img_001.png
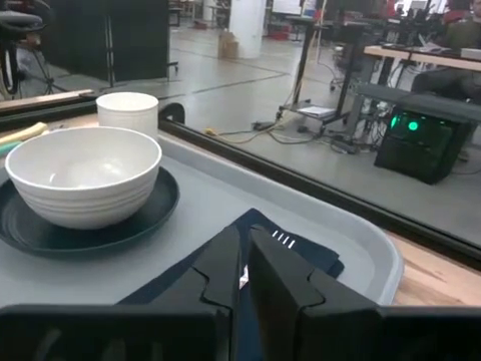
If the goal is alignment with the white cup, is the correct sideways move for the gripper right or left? Left
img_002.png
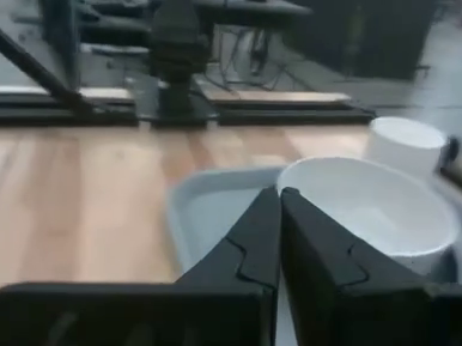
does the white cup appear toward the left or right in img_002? Right
